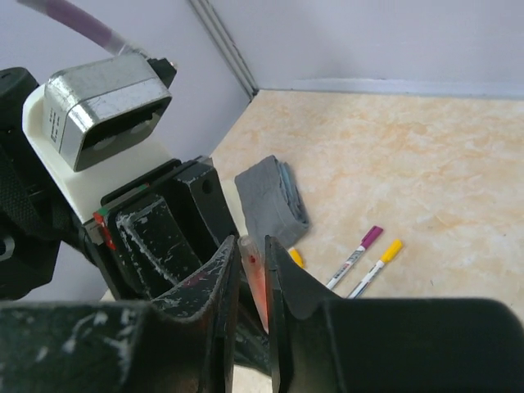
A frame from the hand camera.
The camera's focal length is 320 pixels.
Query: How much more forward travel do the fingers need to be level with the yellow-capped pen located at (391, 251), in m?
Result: In the gripper's forward direction, the gap from the tips to the yellow-capped pen located at (391, 251) measures 0.155 m.
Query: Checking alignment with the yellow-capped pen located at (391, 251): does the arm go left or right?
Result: Relative to the gripper, the yellow-capped pen located at (391, 251) is on the right.
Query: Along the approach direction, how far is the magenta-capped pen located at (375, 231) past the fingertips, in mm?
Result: In the gripper's forward direction, the gap from the tips to the magenta-capped pen located at (375, 231) measures 194 mm.
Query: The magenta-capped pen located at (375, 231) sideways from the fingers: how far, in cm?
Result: Measured left/right from the fingertips, the magenta-capped pen located at (375, 231) sits 17.6 cm to the right.
